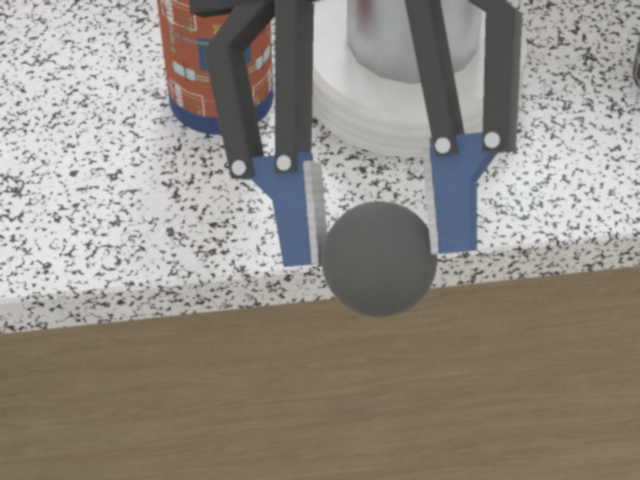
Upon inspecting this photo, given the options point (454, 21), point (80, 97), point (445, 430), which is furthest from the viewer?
point (445, 430)

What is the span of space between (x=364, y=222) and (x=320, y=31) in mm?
433

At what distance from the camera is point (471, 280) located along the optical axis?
83.2cm

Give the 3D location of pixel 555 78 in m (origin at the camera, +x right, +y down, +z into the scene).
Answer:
(0.140, -0.096, 0.895)

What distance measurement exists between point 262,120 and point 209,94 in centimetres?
4.5

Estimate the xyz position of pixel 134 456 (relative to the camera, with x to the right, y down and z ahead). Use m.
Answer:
(-0.218, 0.255, 1.778)

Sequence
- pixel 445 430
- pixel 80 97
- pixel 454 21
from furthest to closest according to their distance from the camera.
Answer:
pixel 445 430 → pixel 80 97 → pixel 454 21

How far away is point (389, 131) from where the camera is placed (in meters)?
0.84

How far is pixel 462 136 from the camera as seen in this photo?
45.3cm

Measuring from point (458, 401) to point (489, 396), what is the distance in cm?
3.9

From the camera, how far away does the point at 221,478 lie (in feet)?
5.77

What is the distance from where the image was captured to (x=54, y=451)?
5.851 feet

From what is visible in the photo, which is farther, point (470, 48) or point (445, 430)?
point (445, 430)

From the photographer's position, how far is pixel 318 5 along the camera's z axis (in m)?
0.89

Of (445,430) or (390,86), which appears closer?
(390,86)

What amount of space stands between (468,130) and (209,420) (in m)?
1.03

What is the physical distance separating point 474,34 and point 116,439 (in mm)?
1066

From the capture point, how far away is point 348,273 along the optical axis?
1.487 ft

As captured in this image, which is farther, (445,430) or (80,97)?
(445,430)

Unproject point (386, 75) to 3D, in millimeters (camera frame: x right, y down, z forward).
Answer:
(37, -92, 844)

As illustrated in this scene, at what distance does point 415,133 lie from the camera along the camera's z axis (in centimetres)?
83.6

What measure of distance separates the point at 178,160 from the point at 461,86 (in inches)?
6.48

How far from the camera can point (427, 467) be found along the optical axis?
176.6 centimetres
